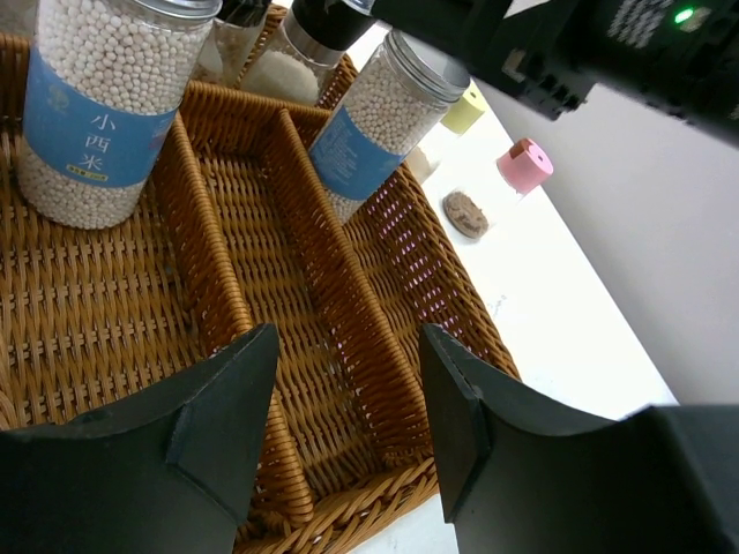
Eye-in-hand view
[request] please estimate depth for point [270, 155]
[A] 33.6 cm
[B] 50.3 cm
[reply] [A] 33.6 cm
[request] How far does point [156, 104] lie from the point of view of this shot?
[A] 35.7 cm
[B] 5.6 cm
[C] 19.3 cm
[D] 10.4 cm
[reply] [C] 19.3 cm
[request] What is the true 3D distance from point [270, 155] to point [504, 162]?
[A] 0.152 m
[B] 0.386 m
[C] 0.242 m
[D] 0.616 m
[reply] [C] 0.242 m
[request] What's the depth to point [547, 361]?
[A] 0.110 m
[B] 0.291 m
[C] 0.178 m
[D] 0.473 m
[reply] [D] 0.473 m
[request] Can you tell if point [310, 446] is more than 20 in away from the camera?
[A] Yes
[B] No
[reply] [B] No
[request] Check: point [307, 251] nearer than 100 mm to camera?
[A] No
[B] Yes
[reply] [A] No
